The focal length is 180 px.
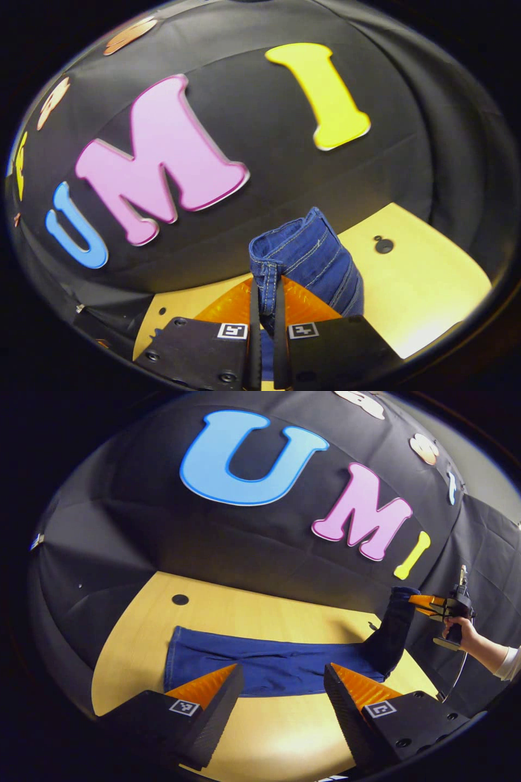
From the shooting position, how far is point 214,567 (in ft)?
1.800

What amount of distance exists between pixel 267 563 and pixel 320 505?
0.861ft

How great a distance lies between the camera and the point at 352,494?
0.389 metres

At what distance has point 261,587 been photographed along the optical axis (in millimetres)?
618

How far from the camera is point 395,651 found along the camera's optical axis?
36.7 centimetres

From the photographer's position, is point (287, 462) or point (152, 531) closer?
point (287, 462)

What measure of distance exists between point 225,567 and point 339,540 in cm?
38.3

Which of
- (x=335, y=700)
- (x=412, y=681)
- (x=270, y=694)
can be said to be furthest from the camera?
(x=412, y=681)

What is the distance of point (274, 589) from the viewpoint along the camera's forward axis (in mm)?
629

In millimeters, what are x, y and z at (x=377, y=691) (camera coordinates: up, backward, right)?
(-79, -74, 73)

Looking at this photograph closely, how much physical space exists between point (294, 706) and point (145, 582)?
1.985 ft

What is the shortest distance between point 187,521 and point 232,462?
0.208 m

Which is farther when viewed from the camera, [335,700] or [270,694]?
[270,694]

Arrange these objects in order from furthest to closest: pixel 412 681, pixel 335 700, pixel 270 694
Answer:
pixel 412 681, pixel 270 694, pixel 335 700

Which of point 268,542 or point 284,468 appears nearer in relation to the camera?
point 284,468

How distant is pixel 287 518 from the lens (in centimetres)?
44.0

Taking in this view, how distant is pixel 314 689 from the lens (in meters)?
0.324

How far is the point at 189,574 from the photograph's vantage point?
0.561m

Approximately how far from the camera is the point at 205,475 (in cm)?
31.8

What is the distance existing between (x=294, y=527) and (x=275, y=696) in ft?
1.598

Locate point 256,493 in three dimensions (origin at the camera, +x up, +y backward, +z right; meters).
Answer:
(0.260, -0.374, -0.018)

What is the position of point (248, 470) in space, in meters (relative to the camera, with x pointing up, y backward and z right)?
(0.312, -0.330, -0.041)

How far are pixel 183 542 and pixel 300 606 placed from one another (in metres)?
0.490
